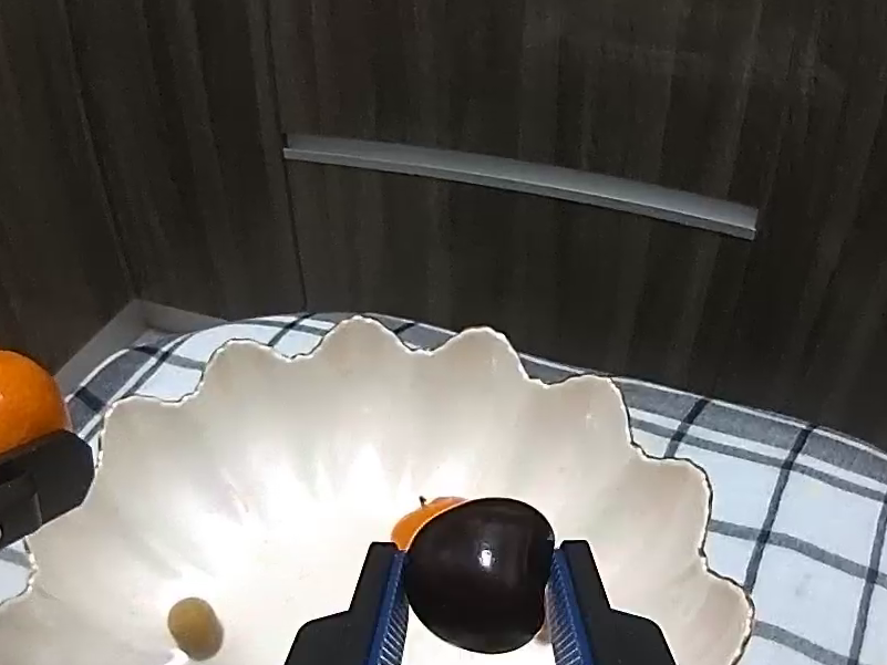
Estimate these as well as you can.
Which side of centre would the small brownish-yellow fruit seen at (193, 626) appear on in a copy of this photo wrongly mirrored left-to-right once, left or right?
right
Is the bowl seen at (248, 496) less or more of a hazard to an arm working on the right side of the view than to one on the left?
less
Which side of the dark plum seen at (482, 561), right or left from the camera's view, is farther from the small brownish-yellow fruit seen at (193, 626) for a hand to reach in?
right
After a horizontal flip (left swapped with right), which half of the image would the part of the bowl seen at (248, 496) be in, right or left?
right
After exchanging the positions of the dark plum seen at (482, 561) and the small brownish-yellow fruit seen at (193, 626), would the camera see the small brownish-yellow fruit seen at (193, 626) as the nearer of the two?
yes
